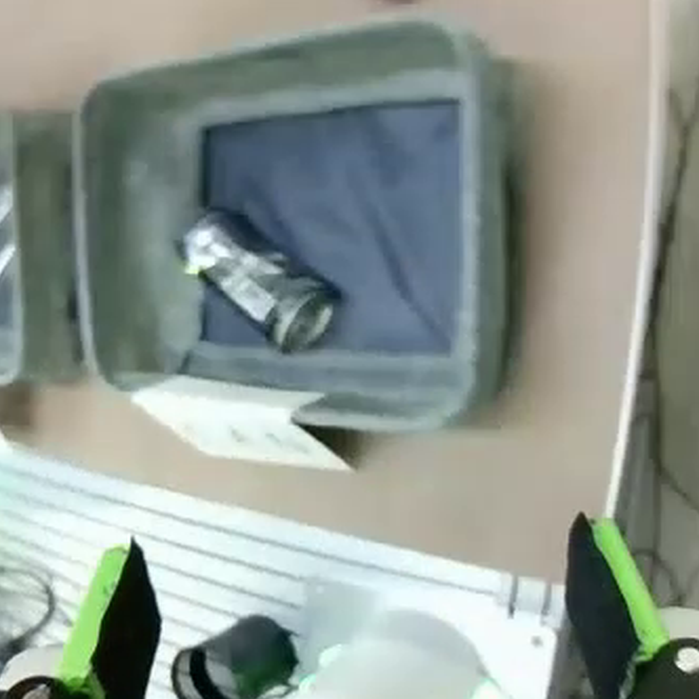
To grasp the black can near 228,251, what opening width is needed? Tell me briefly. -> Something like 4.8 cm.
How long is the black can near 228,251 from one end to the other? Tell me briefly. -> 12.1 cm end to end.
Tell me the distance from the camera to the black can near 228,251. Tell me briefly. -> It's about 52.4 cm away.
